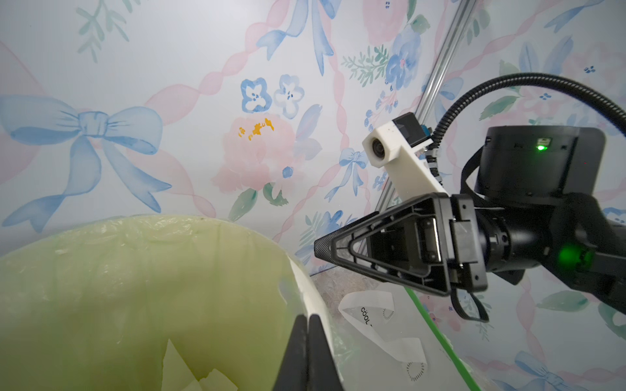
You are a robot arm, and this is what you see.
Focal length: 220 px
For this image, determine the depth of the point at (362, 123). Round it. About 60 centimeters
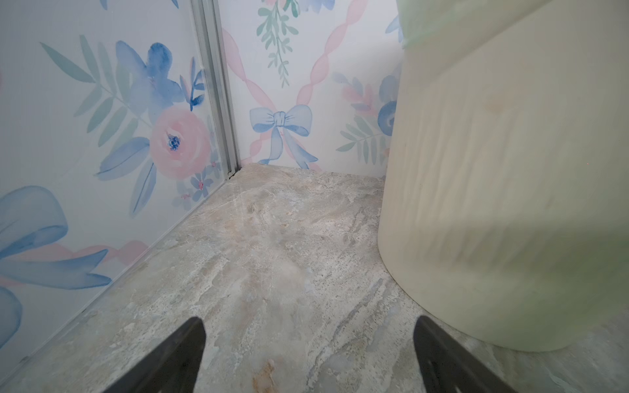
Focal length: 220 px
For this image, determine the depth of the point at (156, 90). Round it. About 34 centimeters
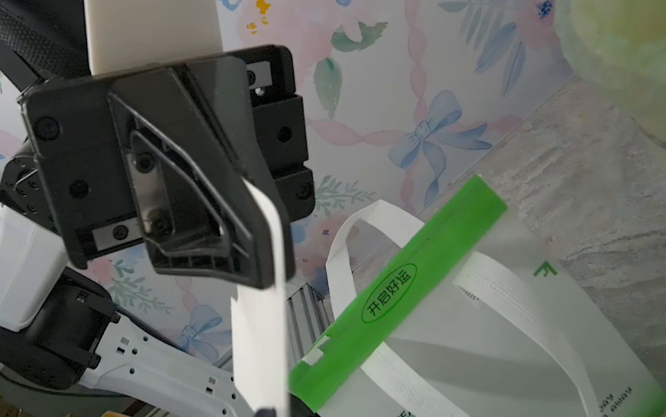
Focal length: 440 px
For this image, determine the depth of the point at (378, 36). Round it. About 67 centimeters
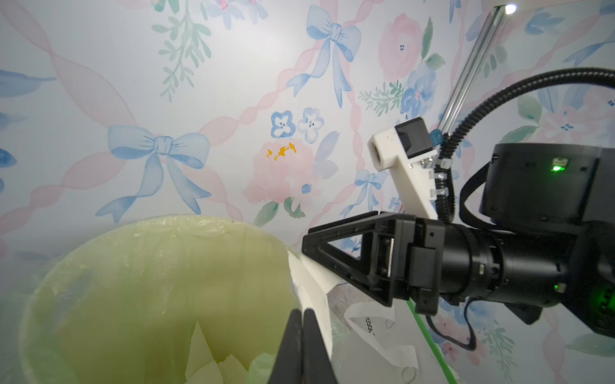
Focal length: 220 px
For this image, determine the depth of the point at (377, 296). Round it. About 16 centimeters
